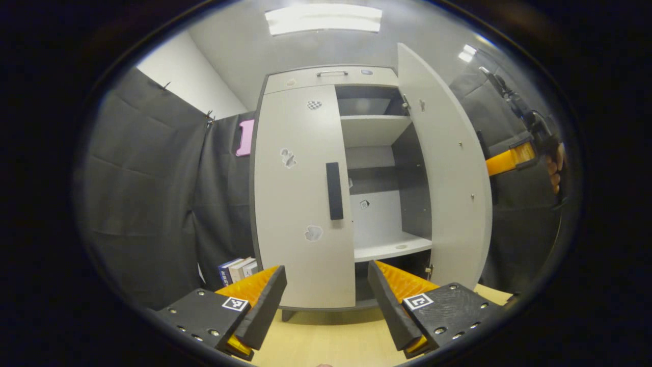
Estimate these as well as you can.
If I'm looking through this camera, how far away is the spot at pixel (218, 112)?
It's 1.522 m away.

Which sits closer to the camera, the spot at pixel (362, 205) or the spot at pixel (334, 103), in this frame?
The spot at pixel (334, 103) is the nearer one.

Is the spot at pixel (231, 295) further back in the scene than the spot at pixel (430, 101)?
No.

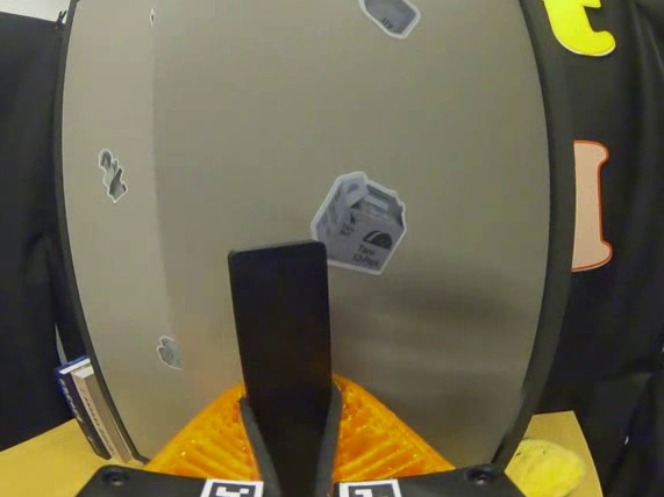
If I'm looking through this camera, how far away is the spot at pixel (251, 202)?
It's 0.141 m away.

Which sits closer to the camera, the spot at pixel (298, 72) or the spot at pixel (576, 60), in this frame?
The spot at pixel (298, 72) is the nearer one.

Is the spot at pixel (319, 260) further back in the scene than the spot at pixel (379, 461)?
Yes.

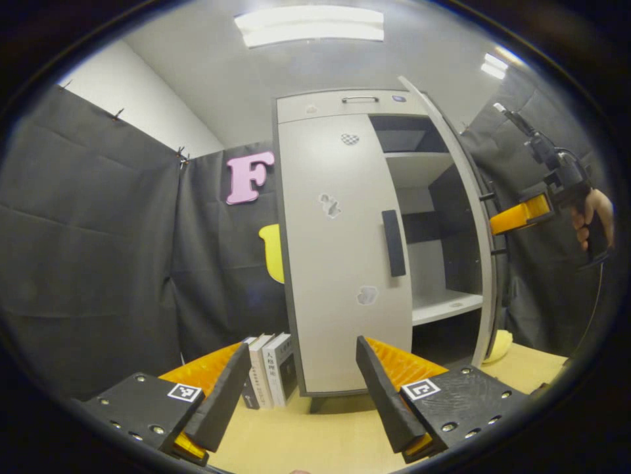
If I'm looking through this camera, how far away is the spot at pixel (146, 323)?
It's 0.606 m away.

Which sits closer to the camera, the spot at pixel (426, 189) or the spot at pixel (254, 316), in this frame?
The spot at pixel (426, 189) is the nearer one.

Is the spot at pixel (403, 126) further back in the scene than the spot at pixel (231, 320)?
No.

